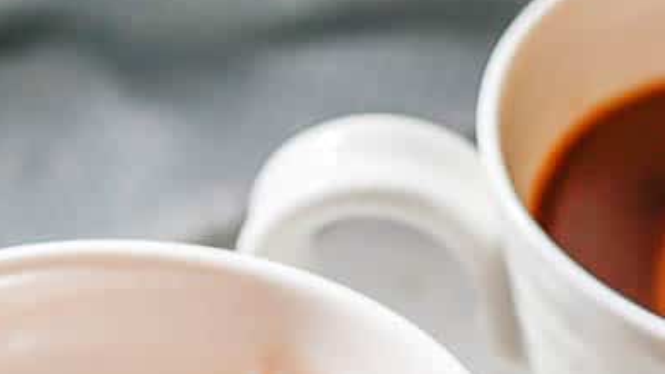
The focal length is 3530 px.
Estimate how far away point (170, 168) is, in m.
0.546
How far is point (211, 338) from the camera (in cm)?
40.2
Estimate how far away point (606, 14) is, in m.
0.459
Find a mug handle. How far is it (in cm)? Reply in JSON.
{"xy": [392, 193], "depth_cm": 42.4}
